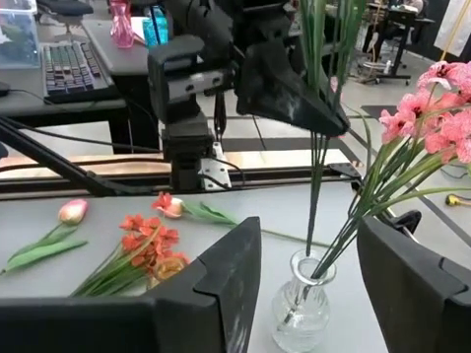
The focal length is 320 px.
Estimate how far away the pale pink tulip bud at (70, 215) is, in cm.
53.3
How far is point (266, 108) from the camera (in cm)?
23.5
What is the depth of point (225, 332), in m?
0.065
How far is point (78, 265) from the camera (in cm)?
45.1
